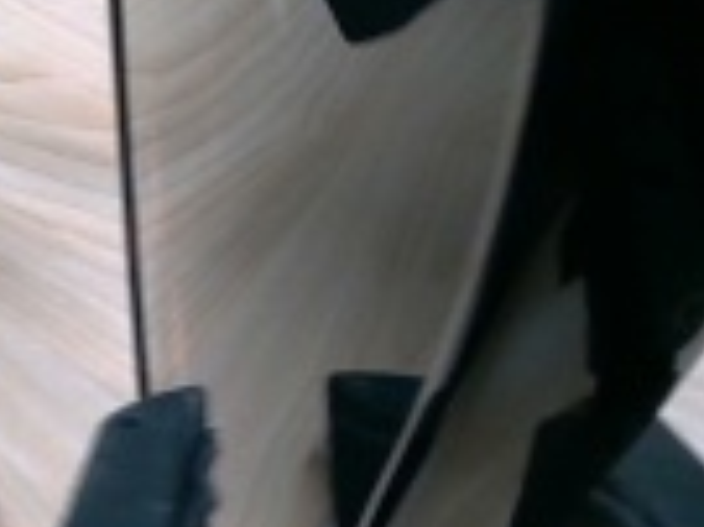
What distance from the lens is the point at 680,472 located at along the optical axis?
8.7cm

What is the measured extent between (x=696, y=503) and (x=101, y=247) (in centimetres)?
26.0

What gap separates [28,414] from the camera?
0.895 ft

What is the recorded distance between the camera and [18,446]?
10.42 inches

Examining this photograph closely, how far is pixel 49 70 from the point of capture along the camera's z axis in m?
0.401

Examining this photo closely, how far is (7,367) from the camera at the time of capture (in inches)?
11.24

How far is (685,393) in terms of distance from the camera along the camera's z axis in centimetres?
26.3

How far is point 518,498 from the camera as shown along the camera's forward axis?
3.05 inches

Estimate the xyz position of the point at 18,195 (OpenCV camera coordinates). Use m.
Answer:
(-0.103, -0.020, 0.345)

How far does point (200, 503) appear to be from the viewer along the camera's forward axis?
0.087 m

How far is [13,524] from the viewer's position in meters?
0.246

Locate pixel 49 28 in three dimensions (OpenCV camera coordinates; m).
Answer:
(-0.113, -0.086, 0.426)

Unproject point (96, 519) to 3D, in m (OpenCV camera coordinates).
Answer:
(-0.019, 0.019, 0.080)
